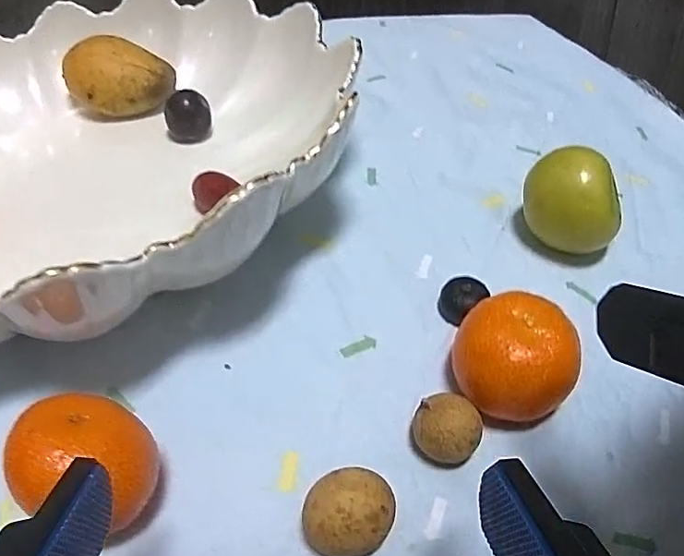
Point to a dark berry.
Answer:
(463, 297)

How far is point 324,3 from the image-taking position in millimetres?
665

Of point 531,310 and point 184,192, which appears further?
point 184,192

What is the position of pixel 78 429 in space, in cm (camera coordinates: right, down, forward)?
(-7.3, 4.2, 14.2)

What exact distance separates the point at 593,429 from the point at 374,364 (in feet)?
0.276

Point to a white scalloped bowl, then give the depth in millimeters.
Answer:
[210,251], 175 millimeters

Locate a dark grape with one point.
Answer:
[188, 114]

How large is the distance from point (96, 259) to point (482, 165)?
0.659 ft

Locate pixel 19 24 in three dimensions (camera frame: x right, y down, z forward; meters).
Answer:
(-0.283, -0.235, 0.415)

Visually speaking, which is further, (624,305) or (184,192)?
(184,192)

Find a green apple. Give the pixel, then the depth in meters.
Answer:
(571, 198), 0.224 meters

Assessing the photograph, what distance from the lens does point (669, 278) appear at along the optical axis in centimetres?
23.7

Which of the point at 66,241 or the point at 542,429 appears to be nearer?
the point at 542,429

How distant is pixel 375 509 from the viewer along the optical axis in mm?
146

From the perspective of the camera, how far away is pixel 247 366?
203 mm

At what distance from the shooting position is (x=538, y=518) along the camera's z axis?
9.0 centimetres

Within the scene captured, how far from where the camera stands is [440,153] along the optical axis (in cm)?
30.3

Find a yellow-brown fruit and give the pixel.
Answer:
(117, 76)

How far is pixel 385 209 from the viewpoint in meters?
0.269

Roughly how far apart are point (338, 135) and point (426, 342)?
0.274 ft

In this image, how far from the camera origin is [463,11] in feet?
1.794

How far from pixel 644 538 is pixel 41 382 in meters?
0.223
